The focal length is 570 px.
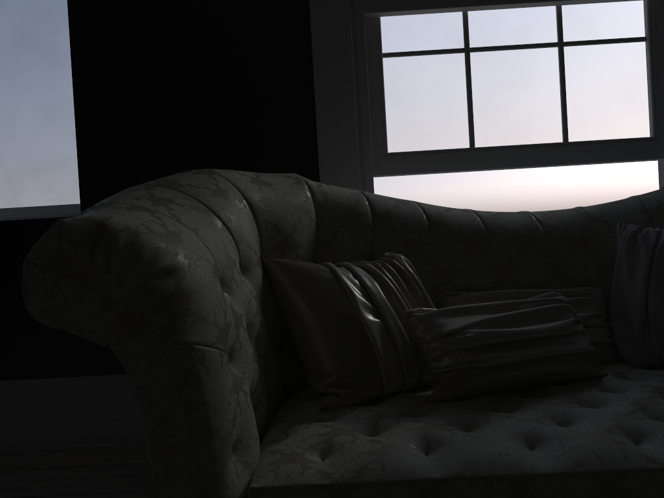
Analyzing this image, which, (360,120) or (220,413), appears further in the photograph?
(360,120)

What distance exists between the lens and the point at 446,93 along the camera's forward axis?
2642 millimetres

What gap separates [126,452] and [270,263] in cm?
146

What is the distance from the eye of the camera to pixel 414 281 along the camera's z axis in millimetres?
1787

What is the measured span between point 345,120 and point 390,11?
1.74 feet

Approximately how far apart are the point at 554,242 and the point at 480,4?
1.21 meters

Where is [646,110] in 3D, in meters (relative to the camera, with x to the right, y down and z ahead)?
(1.44, -0.69, 2.63)

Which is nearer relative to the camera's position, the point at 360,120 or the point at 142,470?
the point at 142,470

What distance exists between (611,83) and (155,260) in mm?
2392

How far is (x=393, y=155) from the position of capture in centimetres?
262

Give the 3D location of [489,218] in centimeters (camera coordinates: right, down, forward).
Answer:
(58, -15, 209)

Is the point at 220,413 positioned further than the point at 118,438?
No

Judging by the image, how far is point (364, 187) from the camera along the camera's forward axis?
259 cm

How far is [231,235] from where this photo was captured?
149cm

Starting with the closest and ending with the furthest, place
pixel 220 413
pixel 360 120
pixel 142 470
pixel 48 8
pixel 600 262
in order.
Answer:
pixel 220 413
pixel 600 262
pixel 142 470
pixel 360 120
pixel 48 8

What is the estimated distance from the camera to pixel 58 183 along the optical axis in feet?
9.99

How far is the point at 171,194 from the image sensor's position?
1432 mm

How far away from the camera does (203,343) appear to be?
1.07 m

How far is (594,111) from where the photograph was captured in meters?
2.64

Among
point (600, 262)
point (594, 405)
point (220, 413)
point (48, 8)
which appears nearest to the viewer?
point (220, 413)

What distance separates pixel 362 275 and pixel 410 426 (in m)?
0.53

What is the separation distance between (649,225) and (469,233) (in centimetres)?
63

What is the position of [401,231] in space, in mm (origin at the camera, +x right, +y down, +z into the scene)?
(241, -101, 1987)
